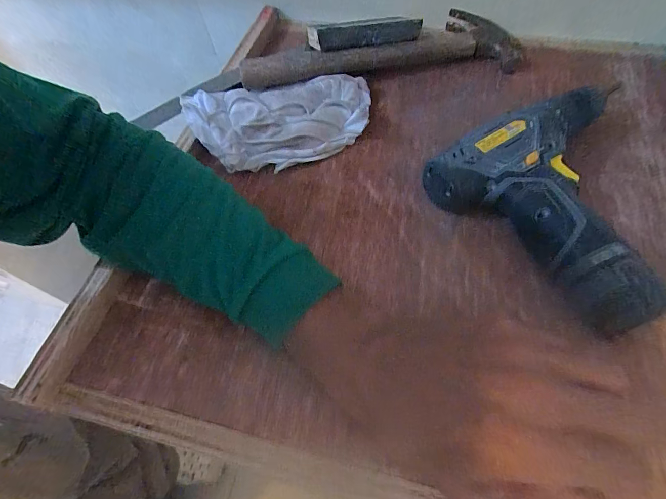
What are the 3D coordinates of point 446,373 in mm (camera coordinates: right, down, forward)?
(61, 66, 191)

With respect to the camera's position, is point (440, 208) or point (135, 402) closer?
point (135, 402)

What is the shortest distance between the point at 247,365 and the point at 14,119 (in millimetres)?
214

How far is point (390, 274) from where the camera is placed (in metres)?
0.290

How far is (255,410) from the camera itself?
0.815 feet

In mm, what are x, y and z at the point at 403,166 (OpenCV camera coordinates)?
(71, -84, 352)

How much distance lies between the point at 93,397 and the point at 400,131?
0.362 meters

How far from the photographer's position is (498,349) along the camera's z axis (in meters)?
0.193

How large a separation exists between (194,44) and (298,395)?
564mm

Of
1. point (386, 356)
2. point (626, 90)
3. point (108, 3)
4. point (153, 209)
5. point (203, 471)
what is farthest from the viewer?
point (203, 471)

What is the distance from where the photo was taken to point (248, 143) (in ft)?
1.134

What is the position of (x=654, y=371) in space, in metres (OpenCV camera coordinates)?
(0.216, 0.082, 0.237)

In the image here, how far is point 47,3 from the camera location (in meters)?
0.547

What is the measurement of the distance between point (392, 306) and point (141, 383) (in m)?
0.192

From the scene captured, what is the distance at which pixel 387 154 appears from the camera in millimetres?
362

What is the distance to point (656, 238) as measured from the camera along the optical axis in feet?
0.948

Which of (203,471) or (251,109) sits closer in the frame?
(251,109)

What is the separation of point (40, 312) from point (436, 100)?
154.8cm

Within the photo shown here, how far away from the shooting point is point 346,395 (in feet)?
0.702

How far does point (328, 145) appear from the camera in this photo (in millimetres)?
356

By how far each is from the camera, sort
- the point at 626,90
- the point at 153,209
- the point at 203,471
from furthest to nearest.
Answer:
the point at 203,471 > the point at 626,90 > the point at 153,209

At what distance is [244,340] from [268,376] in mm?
33

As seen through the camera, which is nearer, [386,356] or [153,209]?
[386,356]
